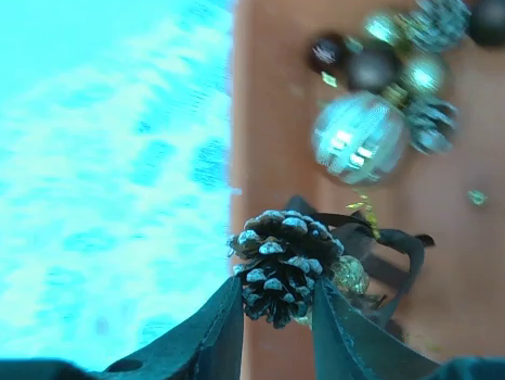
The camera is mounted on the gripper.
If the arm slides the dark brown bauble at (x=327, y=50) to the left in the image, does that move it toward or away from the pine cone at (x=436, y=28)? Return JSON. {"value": "away from"}
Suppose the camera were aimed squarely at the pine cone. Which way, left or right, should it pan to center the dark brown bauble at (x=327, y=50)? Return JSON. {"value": "left"}
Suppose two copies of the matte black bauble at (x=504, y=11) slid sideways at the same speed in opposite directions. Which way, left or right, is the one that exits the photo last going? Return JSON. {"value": "left"}
